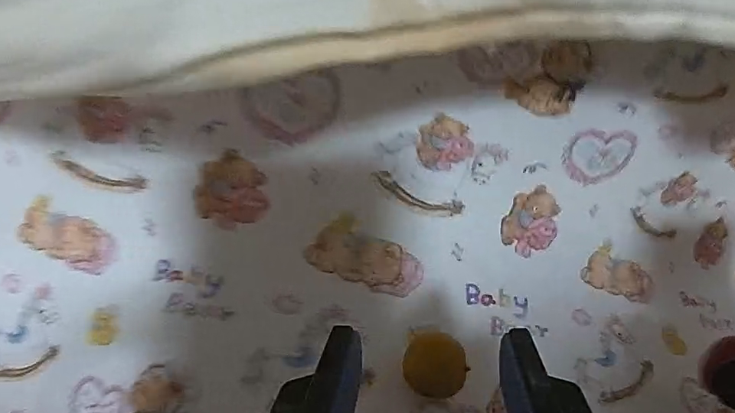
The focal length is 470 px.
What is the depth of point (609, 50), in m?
0.157
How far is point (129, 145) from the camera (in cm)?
15.0
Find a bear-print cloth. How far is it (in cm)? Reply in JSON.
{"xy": [64, 282], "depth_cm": 15.6}
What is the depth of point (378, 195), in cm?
19.1
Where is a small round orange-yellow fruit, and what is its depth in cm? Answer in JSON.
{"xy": [434, 362], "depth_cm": 17.5}
